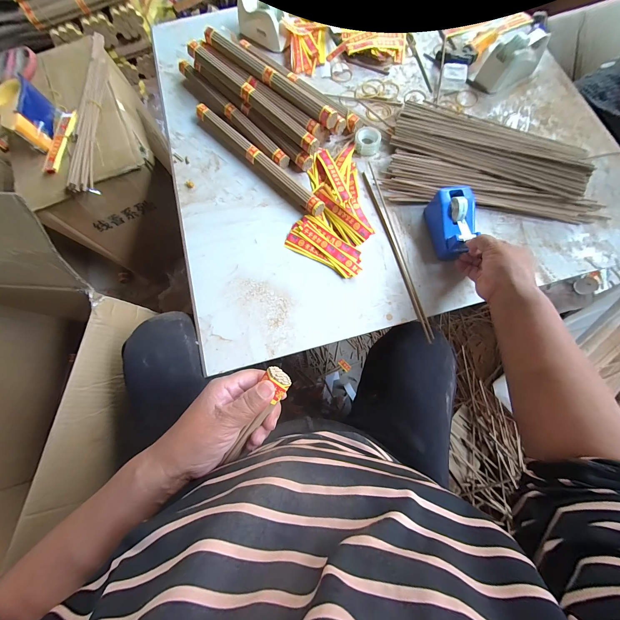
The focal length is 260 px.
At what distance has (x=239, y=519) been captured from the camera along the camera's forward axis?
0.170 m

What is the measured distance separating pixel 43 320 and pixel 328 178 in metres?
0.740

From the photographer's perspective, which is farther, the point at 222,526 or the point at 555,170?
the point at 555,170

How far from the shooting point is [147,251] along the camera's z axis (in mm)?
730

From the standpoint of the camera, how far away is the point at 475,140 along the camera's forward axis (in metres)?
0.456

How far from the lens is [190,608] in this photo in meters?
0.131

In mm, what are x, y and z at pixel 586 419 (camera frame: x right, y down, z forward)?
(242, 96, 228)

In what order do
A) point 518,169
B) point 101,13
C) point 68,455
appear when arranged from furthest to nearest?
point 101,13 > point 518,169 > point 68,455

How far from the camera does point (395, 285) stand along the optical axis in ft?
1.358

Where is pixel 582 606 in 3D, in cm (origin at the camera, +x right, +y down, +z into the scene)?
(15.7, 17.1, 15.1)

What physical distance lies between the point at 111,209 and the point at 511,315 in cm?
77.8

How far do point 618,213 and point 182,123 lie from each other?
791 mm

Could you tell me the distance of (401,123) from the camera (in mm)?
461

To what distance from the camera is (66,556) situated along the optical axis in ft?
0.676

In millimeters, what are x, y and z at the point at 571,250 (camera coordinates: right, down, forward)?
(419, -96, 418)

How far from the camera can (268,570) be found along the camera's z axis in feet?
0.505

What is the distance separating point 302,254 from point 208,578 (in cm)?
37.6

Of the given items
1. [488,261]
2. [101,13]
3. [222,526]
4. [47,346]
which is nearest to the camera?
[222,526]

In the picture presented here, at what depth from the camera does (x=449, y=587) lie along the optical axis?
0.471 feet

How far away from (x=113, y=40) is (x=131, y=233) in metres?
0.788

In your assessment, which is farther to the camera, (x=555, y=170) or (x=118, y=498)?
(x=555, y=170)

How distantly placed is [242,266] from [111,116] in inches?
19.06

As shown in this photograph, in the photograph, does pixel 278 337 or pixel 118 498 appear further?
pixel 278 337
